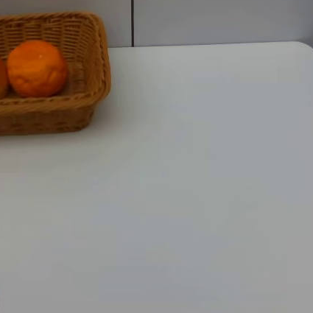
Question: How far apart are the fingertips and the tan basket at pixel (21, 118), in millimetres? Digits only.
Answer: 411

